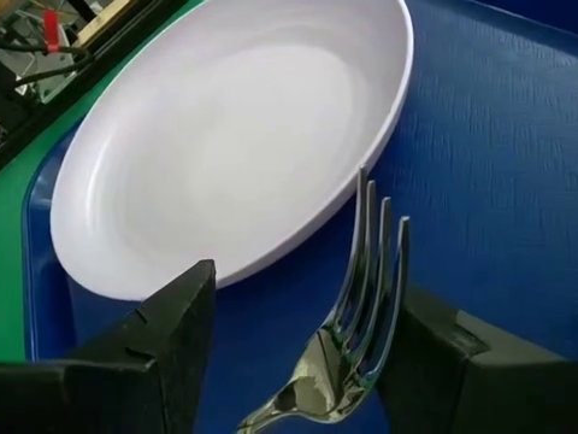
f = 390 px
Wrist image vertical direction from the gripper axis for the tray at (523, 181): up
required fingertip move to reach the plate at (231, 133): left: 2.6 centimeters, up: 1.4 centimeters, forward: 16.6 centimeters
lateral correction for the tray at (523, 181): right
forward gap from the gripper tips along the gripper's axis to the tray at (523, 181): 5.8 centimeters
